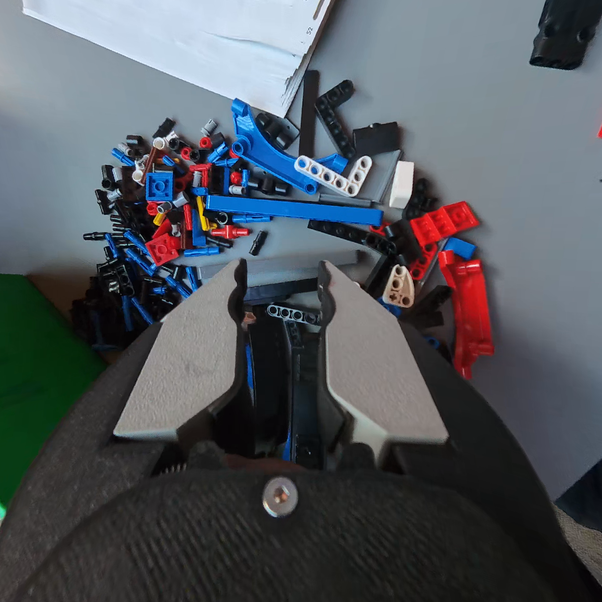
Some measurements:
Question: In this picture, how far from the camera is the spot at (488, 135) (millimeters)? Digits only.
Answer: 168

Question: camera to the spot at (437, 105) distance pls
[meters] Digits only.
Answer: 0.168

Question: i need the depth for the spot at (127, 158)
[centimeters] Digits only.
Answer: 18.0

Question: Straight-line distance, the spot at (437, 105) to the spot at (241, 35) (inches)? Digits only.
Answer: 4.7

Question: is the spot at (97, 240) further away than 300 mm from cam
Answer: Nope

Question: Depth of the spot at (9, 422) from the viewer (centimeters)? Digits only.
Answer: 12.7

